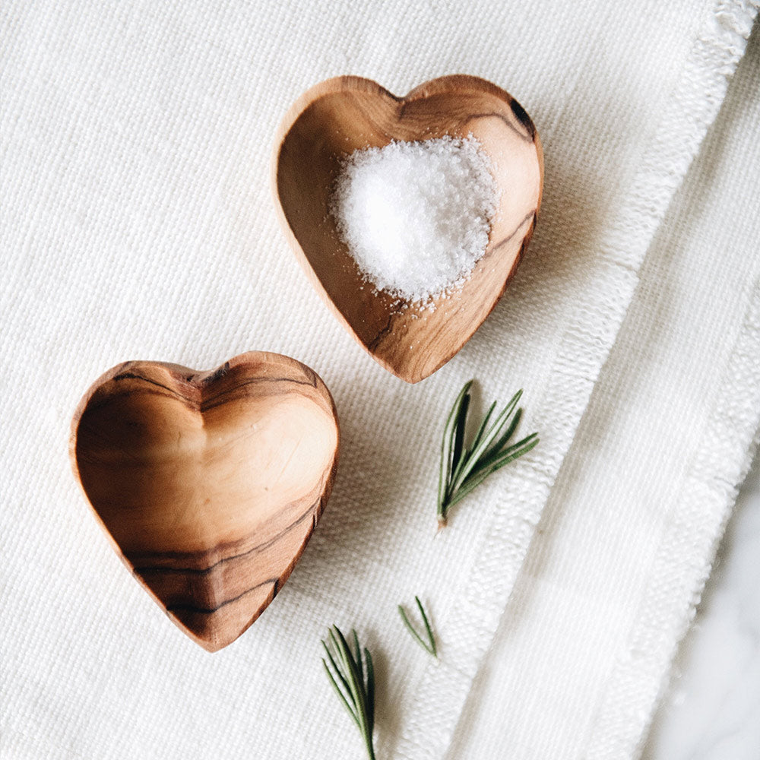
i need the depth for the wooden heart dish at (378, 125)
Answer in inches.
10.2 inches

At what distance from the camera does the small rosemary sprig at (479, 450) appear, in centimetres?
26.3 centimetres

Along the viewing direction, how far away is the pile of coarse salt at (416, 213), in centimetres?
25.4 centimetres

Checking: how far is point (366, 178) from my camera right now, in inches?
10.2 inches

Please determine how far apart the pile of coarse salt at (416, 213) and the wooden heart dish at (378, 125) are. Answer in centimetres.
2.6 centimetres

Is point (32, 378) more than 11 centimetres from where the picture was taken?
yes

